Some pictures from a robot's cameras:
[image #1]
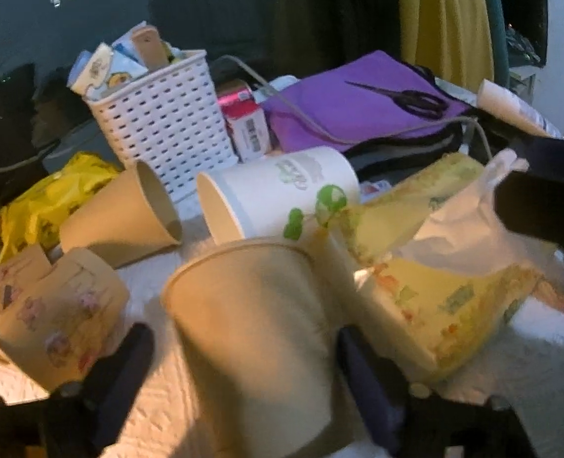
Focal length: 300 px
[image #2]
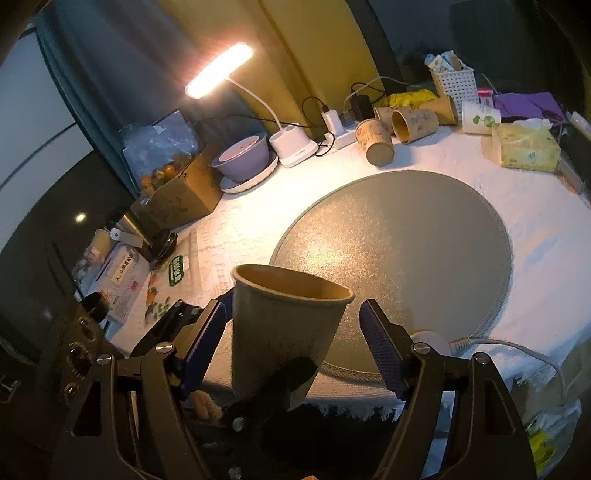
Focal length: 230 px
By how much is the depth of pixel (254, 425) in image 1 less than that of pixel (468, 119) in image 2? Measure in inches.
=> 8.0 in
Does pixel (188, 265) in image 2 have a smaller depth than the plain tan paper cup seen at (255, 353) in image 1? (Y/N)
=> N
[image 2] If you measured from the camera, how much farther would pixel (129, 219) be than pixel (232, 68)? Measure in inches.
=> 5.4 in
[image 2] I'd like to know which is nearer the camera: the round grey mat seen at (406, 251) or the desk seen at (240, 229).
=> the round grey mat
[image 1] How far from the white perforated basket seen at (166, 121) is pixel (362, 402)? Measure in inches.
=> 8.9 in
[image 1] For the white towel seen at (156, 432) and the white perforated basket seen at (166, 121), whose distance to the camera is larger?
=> the white perforated basket
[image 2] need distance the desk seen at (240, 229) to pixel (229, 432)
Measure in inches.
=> 15.2 in
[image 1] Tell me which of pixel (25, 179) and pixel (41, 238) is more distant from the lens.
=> pixel (25, 179)
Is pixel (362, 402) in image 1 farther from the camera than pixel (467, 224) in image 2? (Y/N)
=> N
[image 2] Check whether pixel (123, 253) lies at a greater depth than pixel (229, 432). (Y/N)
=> Y
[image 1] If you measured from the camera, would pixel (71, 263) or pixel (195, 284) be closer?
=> pixel (195, 284)
